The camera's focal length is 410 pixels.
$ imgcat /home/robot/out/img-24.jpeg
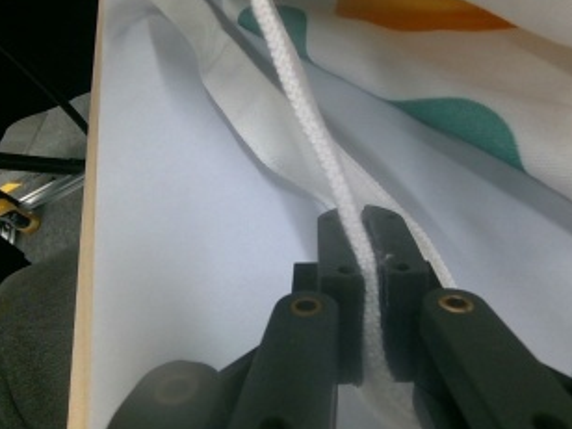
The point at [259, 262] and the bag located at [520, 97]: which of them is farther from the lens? the point at [259, 262]
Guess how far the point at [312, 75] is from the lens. 17.4 cm
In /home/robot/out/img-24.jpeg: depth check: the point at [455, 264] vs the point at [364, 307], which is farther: the point at [455, 264]
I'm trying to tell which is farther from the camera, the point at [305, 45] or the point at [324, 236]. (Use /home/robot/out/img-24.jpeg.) the point at [305, 45]
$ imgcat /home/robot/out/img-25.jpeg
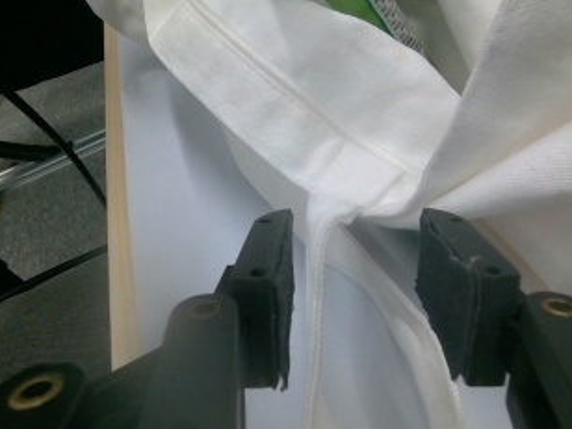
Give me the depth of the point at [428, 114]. 14.7 cm
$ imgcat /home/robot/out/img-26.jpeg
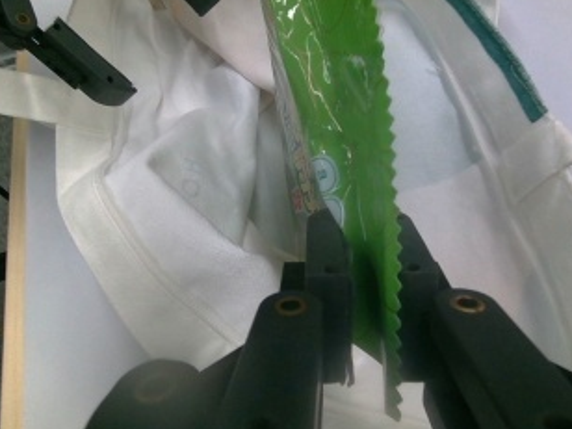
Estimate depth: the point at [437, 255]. 18.3 cm
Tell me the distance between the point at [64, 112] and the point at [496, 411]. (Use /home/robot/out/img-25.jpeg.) 157.5 cm
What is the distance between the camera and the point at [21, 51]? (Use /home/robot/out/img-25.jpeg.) 123.2 cm
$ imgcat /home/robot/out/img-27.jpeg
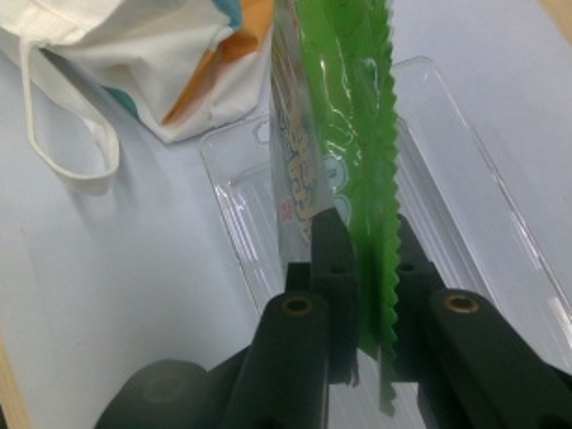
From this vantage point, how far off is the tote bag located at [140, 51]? 26.9 cm
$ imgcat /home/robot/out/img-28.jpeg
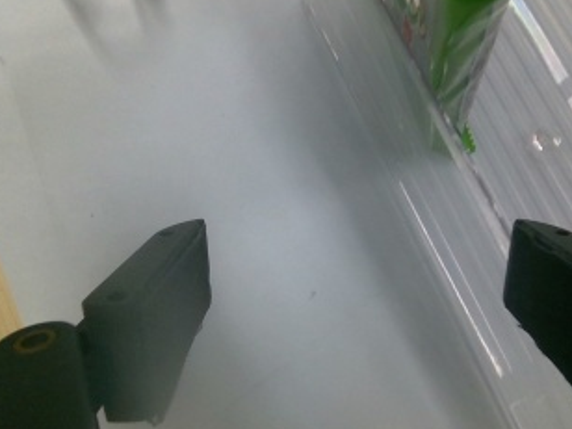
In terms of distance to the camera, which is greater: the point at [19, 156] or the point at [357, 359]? the point at [19, 156]
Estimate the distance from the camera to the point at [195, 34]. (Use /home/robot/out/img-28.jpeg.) 20.9 cm
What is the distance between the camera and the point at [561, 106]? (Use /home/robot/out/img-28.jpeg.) 18.7 cm
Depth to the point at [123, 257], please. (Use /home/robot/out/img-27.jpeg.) 30.4 cm
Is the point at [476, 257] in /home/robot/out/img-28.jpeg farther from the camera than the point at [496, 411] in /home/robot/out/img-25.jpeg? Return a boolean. true
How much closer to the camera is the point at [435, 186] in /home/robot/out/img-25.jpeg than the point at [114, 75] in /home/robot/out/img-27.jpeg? 20.1 cm
